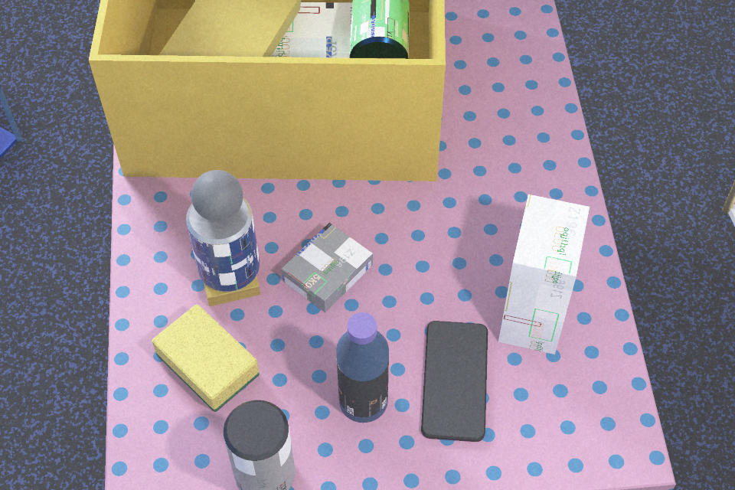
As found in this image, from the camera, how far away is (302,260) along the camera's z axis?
140.6cm

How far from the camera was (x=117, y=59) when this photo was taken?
1.327 metres

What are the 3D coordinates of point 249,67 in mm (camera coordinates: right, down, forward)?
(-133, -199, 1331)

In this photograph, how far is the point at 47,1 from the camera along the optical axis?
9.586 ft

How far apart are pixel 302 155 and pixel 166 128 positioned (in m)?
0.169

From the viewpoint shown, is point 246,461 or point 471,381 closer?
point 246,461

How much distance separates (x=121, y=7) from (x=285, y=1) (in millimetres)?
216

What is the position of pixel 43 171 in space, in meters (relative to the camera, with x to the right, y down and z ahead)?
(-0.724, -0.165, 2.638)

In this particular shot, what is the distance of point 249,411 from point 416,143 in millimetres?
420

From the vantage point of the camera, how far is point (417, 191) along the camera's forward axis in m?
1.496

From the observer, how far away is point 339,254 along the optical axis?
1.411 metres

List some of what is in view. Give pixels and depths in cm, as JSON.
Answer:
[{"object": "phone", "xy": [455, 381], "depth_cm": 134.1}]

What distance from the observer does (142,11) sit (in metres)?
1.570

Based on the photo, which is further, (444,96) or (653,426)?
(444,96)

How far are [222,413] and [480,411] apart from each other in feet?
0.950

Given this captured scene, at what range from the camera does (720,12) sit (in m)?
2.890

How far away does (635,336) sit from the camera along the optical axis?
1381 millimetres

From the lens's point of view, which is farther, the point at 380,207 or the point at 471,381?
the point at 380,207
